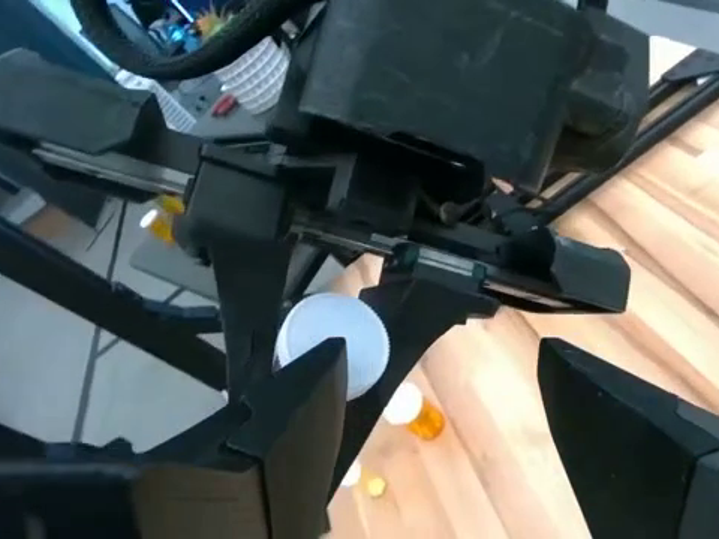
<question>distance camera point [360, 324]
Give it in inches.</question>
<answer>5in</answer>
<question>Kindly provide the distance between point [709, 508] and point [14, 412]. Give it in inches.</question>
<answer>143in</answer>
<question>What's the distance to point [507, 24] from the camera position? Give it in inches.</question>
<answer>3in</answer>
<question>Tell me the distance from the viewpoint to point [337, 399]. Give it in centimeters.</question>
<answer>9cm</answer>
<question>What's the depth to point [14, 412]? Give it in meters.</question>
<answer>2.96m</answer>
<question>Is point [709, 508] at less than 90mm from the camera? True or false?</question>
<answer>True</answer>
